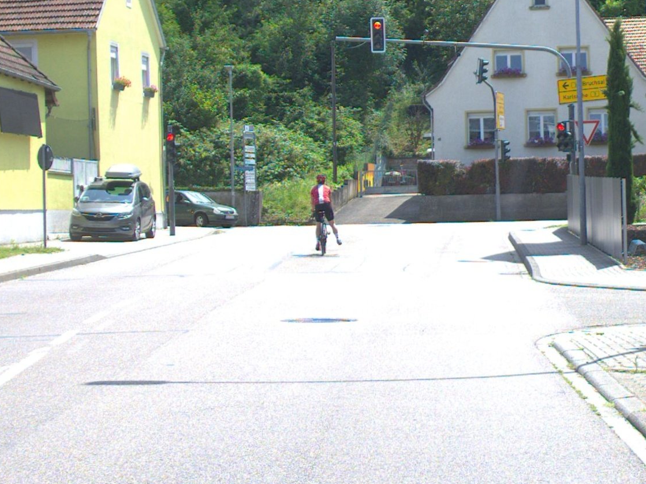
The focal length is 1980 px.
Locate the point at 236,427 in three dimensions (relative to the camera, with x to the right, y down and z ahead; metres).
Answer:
(-0.53, 1.15, 12.37)

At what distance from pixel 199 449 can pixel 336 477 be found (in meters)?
1.36

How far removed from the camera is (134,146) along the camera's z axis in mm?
61080

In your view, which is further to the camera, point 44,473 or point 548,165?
point 548,165

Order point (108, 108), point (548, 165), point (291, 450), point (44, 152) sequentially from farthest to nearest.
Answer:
point (548, 165) → point (108, 108) → point (44, 152) → point (291, 450)

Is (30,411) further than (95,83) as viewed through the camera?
No

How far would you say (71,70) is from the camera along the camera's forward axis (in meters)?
59.6

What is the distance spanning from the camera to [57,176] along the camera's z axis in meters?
52.7

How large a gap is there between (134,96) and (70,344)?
42.1 m

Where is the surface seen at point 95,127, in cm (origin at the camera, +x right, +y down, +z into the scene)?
(-681, -342, 5951)

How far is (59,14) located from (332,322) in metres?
39.6

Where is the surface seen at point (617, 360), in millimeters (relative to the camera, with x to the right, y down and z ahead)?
(2435, 979, 16304)

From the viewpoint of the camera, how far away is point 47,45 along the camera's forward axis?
59.9 meters

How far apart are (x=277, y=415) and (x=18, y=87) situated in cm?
3730

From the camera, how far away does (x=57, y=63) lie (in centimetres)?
5975

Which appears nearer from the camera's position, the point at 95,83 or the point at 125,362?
the point at 125,362

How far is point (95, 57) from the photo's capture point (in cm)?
5950

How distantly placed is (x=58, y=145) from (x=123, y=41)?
26.8ft

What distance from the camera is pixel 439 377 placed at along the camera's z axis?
15549 mm

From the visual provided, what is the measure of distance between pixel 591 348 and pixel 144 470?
8.15m

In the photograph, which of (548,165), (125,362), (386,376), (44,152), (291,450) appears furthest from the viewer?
(548,165)

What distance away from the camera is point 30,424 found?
1271 centimetres

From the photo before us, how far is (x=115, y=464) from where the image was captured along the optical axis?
35.4ft
